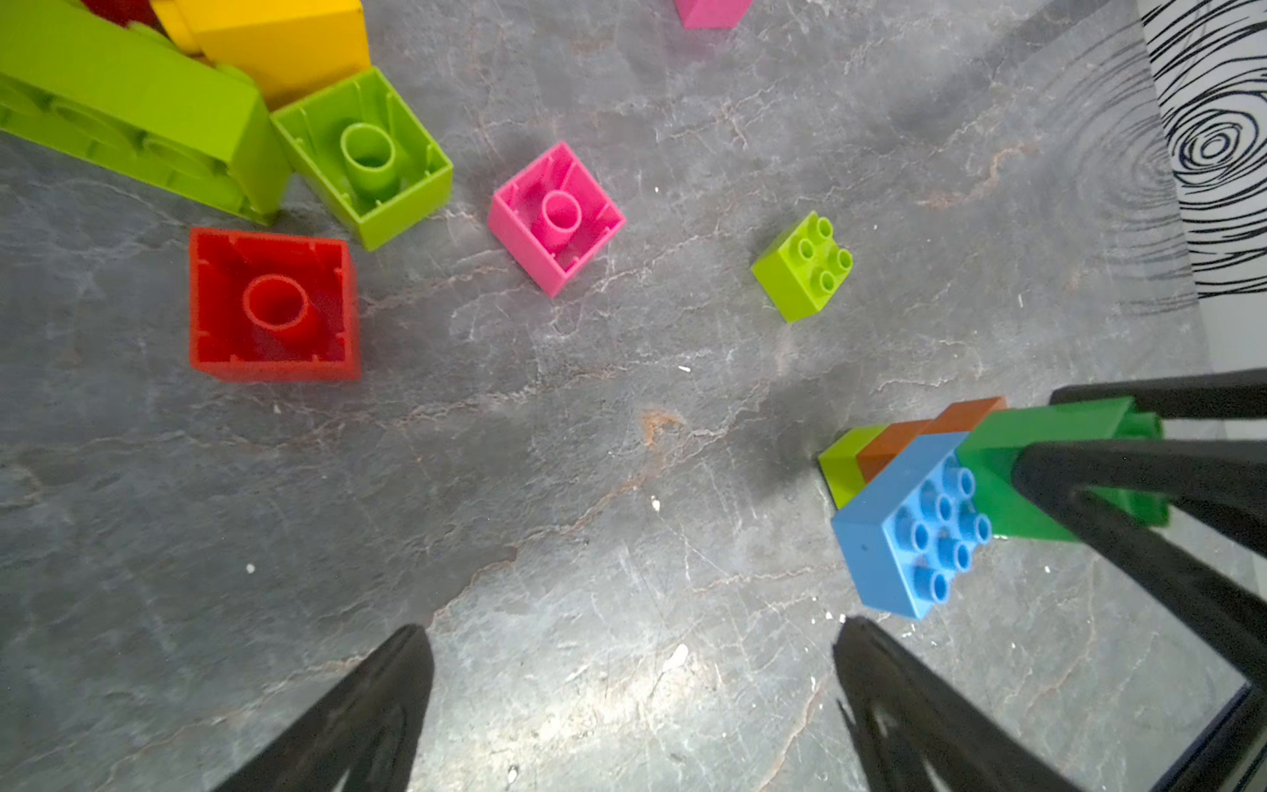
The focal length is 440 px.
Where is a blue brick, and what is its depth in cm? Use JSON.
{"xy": [912, 526], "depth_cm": 13.7}
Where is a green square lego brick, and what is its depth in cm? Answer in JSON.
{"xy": [802, 268], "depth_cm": 19.1}
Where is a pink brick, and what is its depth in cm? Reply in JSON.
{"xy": [556, 218], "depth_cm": 15.2}
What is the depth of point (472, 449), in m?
0.145
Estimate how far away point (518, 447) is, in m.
0.152
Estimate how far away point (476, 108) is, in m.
0.158
